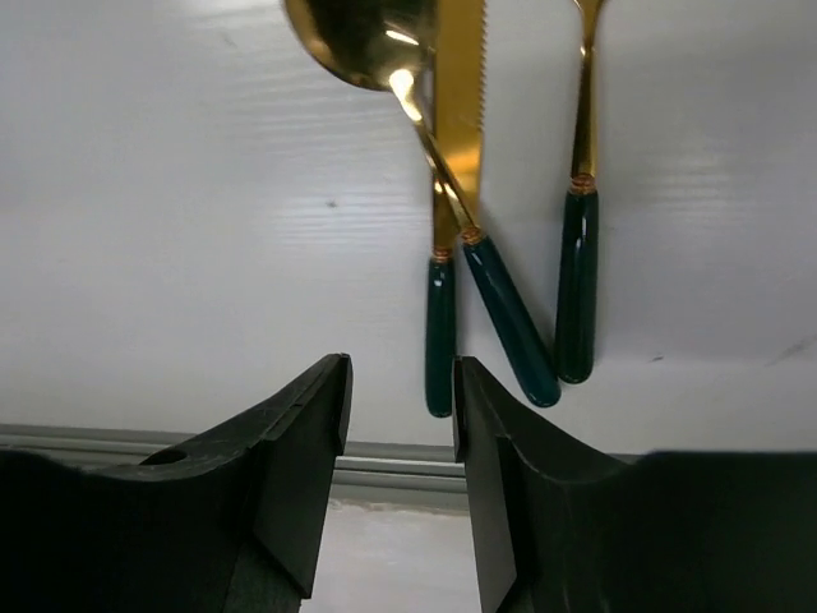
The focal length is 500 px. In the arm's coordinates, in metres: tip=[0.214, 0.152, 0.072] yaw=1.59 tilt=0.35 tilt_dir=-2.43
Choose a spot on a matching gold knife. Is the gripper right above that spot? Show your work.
Matching gold knife: pixel (439, 332)
Where the gripper would land: (437, 277)
Gap right in the image ≈ 0.002 m
Gap up in the image ≈ -0.025 m
Image right, in the arm's axes = (cos(yaw), sin(yaw)) = (cos(1.59), sin(1.59)) = (-0.019, 1.000)
Image up, in the arm's axes = (-sin(yaw), cos(yaw)) = (-1.000, -0.019)
Move = gap right * image right + gap up * image up = 0.002 * (-0.019, 1.000) + (-0.025) * (-1.000, -0.019) = (0.025, 0.002) m
Target = tip + move = (0.214, 0.152) + (0.025, 0.002) = (0.239, 0.154) m
Length of the move = sqrt(0.025^2 + 0.002^2) = 0.025 m
Lined up (within 0.02 m)? 0.025 >= 0.02, so no
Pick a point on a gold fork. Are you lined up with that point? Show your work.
Gold fork: pixel (577, 289)
Where the gripper would land: (437, 277)
Gap right in the image ≈ 0.051 m
Gap up in the image ≈ 0.003 m
Image right, in the arm's axes = (cos(yaw), sin(yaw)) = (cos(1.59), sin(1.59)) = (-0.019, 1.000)
Image up, in the arm's axes = (-sin(yaw), cos(yaw)) = (-1.000, -0.019)
Move = gap right * image right + gap up * image up = 0.051 * (-0.019, 1.000) + 0.003 * (-1.000, -0.019) = (-0.004, 0.051) m
Target = tip + move = (0.214, 0.152) + (-0.004, 0.051) = (0.210, 0.203) m
Length of the move = sqrt((-0.004)^2 + 0.051^2) = 0.051 m
Lined up (within 0.02 m)? 0.051 >= 0.02, so no
